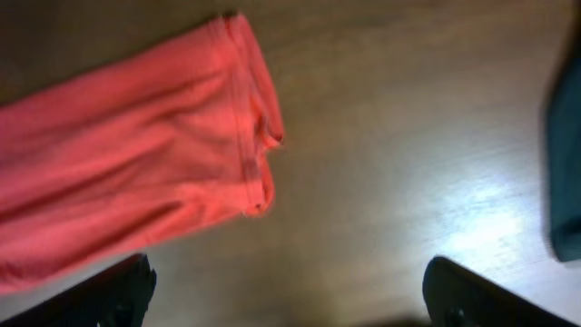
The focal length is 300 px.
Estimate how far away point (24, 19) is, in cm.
29.0
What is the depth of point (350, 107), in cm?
28.4
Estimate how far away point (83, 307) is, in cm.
6.4
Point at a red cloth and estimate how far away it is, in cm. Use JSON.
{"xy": [136, 144], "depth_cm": 28.9}
